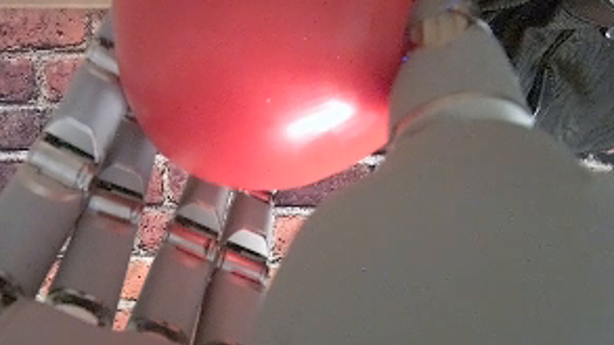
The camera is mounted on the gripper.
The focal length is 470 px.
[INFO] the point at (608, 164) depth estimate (meters): 0.702
[INFO] range the point at (600, 101) to the point at (596, 70) (meters): 0.028
[INFO] camera-to-point at (600, 101) distance (meters): 0.336
[INFO] the point at (550, 109) distance from the point at (608, 164) (meters): 0.448
[INFO] camera range to the point at (596, 70) (meters): 0.317
[INFO] the point at (550, 109) depth (from camera) (meters): 0.318
